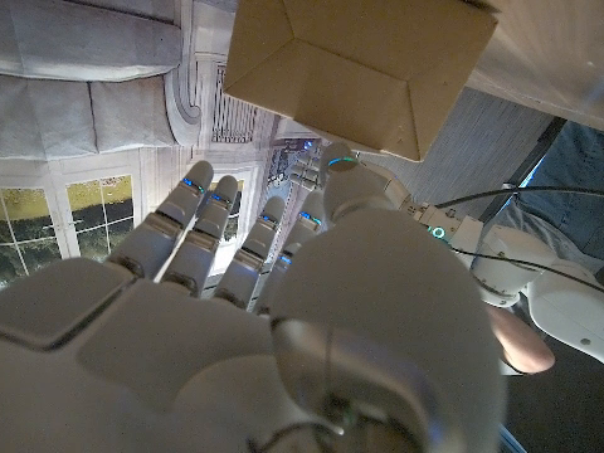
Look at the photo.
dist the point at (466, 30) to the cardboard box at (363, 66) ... 0.057 metres
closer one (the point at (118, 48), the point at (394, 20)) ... the point at (394, 20)
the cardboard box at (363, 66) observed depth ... 0.181 metres
